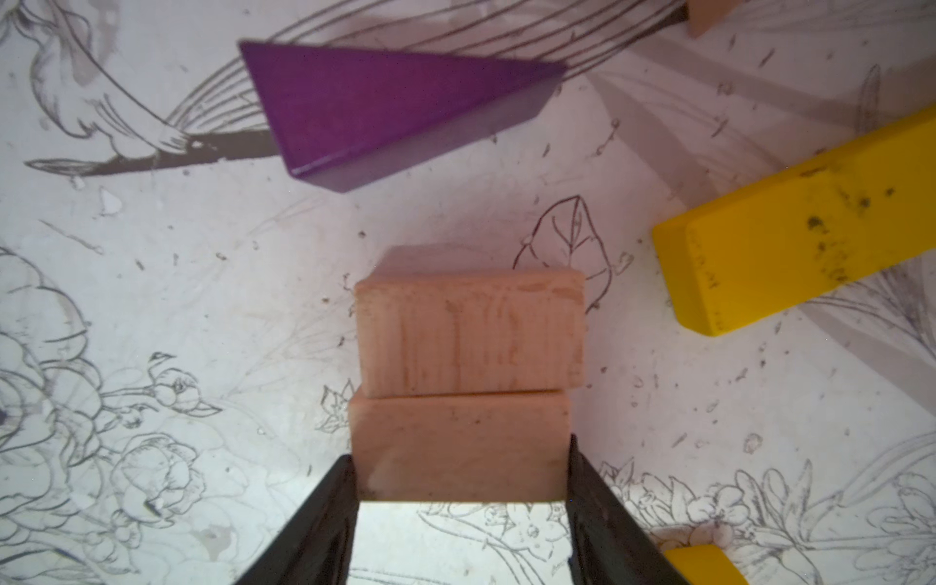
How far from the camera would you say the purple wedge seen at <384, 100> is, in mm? 64mm
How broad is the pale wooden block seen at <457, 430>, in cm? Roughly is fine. 3cm
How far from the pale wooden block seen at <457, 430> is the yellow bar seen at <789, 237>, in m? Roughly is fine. 0.10m
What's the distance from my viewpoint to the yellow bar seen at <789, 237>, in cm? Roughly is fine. 8cm
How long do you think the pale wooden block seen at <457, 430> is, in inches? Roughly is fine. 2in
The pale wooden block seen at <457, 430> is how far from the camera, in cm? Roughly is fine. 9cm
